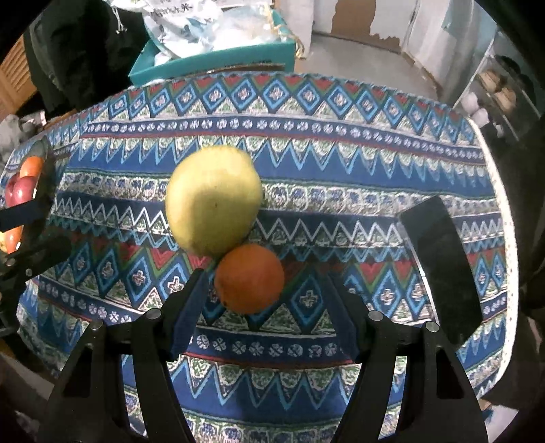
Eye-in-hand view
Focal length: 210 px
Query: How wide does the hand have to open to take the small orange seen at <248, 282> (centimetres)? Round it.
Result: Approx. 4 cm
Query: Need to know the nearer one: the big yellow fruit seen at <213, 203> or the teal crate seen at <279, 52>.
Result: The big yellow fruit
